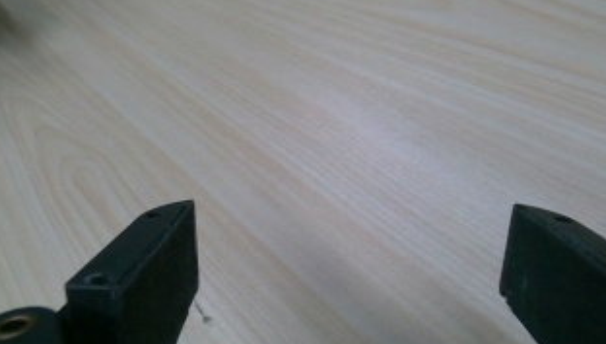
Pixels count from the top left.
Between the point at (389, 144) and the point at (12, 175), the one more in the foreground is the point at (389, 144).
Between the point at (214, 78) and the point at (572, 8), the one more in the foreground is the point at (572, 8).
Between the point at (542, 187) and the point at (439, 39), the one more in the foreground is the point at (542, 187).
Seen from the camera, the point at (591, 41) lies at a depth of 15.6 centimetres.
